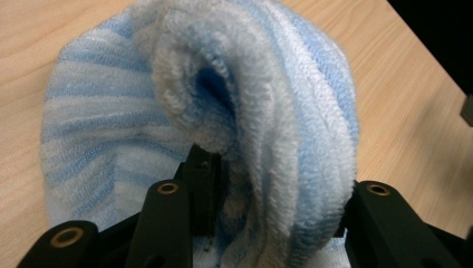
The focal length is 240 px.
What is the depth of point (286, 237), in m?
0.070
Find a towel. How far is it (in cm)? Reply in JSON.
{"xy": [113, 127], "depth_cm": 10.6}
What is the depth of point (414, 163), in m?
0.231
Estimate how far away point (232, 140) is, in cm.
8.6
